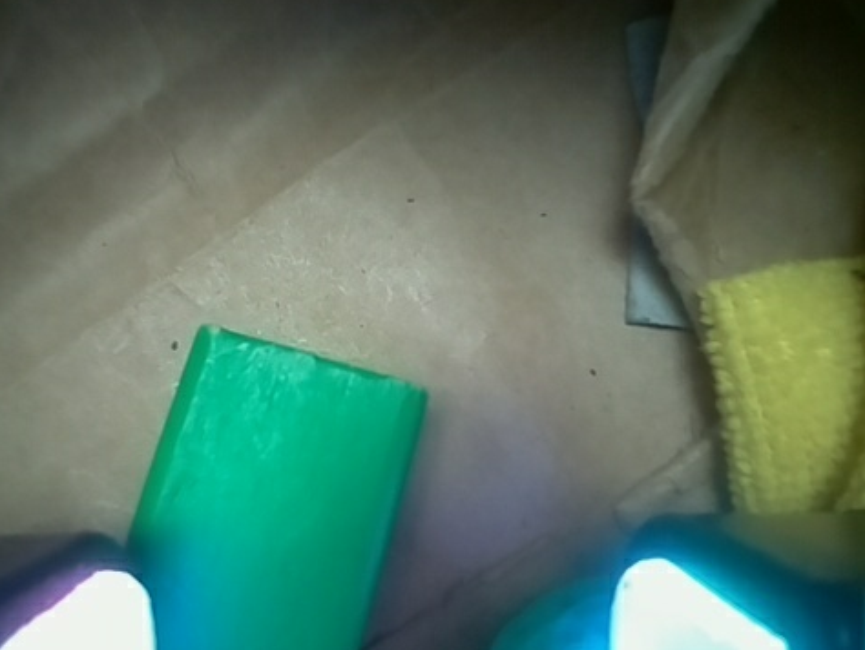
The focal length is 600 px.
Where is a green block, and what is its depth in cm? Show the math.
Location: (274, 539)
Endpoints: (130, 545), (367, 613)
Size in the image = sqrt((367 - 130)^2 + (613 - 545)^2) = 247 px
True size: about 3.0 cm
Depth = focal length * true size / size in the image = 600 * 3.0 / 247 = 7.3 cm
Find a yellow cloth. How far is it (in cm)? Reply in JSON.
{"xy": [847, 373], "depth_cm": 7.5}
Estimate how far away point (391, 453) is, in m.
0.072
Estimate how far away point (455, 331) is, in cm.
8.6
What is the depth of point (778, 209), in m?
0.084
